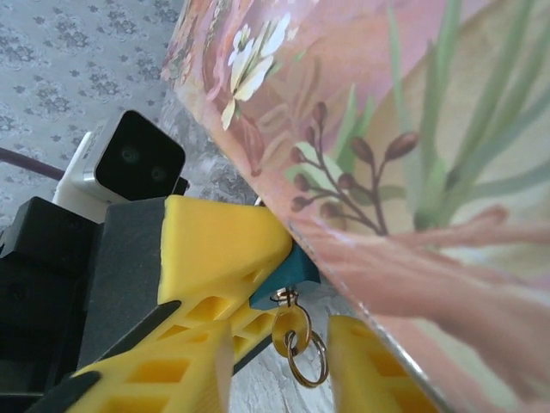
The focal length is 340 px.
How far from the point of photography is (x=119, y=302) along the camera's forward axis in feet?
0.301

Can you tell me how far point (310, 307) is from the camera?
17.2 cm

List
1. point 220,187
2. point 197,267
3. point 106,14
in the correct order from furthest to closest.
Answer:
point 106,14
point 220,187
point 197,267

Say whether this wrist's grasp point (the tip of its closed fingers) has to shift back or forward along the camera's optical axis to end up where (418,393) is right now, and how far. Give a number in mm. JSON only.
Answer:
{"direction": "back", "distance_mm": 36}

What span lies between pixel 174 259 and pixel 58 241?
62 millimetres

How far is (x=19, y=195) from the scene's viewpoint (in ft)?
1.774

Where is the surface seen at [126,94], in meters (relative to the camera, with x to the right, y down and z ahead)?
(-0.273, -0.204, 0.607)

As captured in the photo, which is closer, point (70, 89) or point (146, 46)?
point (70, 89)

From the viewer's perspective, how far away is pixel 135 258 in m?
0.093

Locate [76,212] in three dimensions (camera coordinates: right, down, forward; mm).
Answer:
(-82, 2, 135)

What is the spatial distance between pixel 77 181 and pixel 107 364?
0.311 feet

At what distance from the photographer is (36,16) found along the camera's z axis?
52.7 cm

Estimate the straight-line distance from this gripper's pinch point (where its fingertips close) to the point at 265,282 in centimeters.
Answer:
1.5

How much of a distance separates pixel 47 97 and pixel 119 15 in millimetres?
190

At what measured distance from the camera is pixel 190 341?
7.8 cm

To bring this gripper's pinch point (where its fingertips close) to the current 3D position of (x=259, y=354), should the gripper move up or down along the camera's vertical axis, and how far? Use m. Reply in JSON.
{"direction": "down", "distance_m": 0.052}

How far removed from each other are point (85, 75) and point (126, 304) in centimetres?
61.4

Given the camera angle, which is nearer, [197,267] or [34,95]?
[197,267]

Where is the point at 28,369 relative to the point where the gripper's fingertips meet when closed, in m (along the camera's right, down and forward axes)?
(-0.075, 0.013, 0.006)

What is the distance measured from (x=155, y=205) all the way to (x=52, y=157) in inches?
22.87

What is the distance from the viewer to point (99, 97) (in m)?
0.585

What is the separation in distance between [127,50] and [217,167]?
0.431m

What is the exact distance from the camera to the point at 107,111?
1.952 ft

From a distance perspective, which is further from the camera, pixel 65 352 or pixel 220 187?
pixel 220 187

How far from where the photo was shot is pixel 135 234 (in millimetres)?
97

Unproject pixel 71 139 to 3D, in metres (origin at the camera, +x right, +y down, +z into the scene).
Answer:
(-0.352, -0.114, 0.571)

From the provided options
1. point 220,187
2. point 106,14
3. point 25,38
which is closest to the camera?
point 220,187
